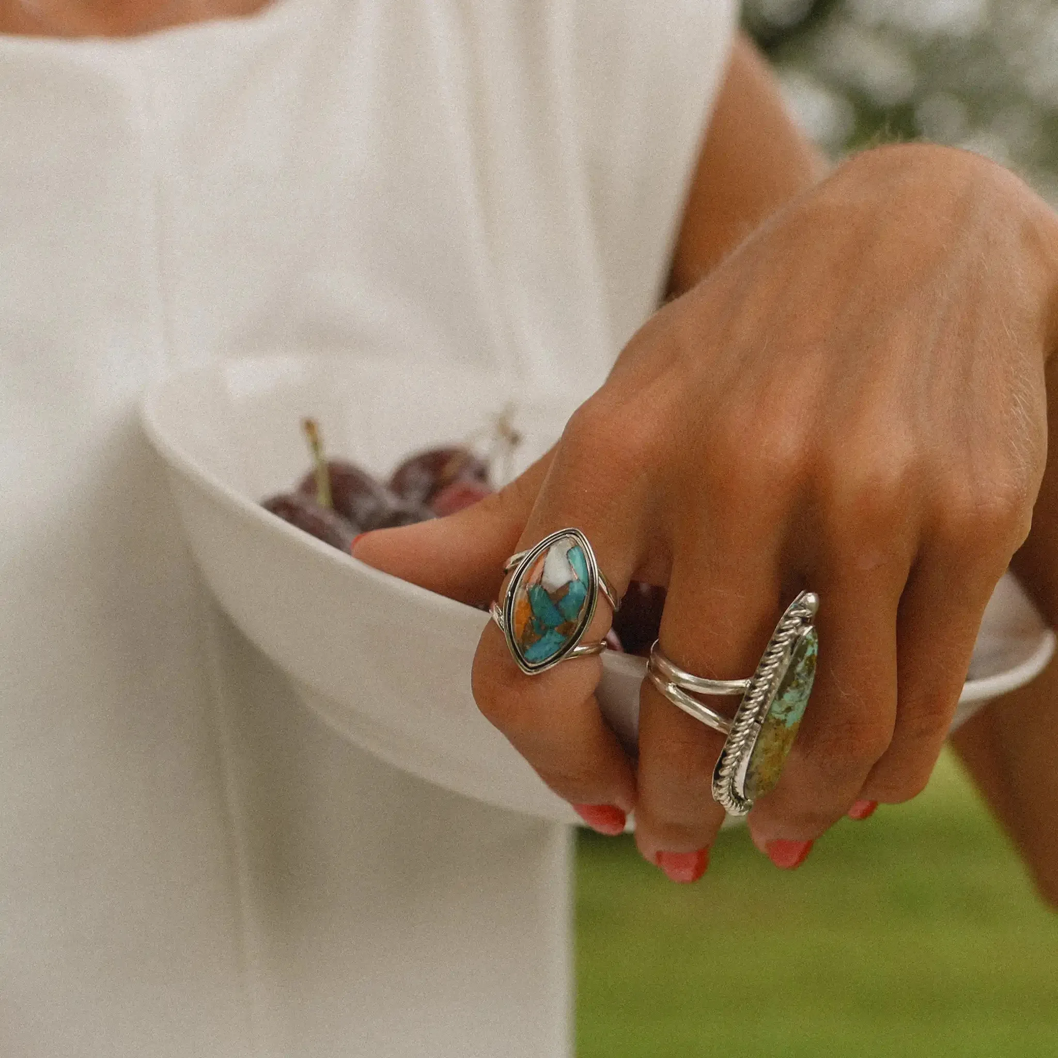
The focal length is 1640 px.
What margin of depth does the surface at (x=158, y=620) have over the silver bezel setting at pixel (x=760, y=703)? About 4.8 inches.
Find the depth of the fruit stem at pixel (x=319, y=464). About 13.8 inches.
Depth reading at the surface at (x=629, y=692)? About 10.0 inches.
